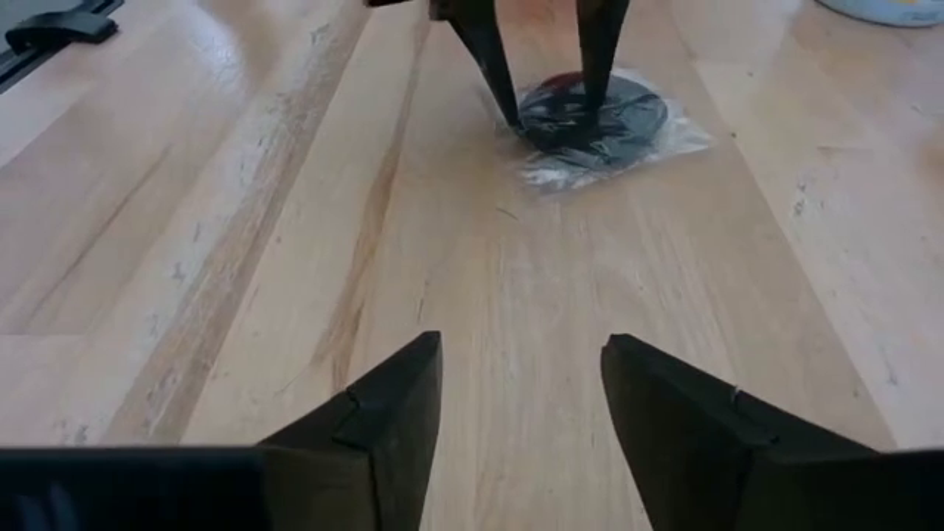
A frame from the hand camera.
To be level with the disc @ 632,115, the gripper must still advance 0.20 m.
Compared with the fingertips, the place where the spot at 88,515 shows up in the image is lower.
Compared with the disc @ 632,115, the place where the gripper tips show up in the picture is lower.
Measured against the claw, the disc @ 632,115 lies right.
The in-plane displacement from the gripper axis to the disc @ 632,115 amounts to 0.08 m to the right and 0.04 m up.
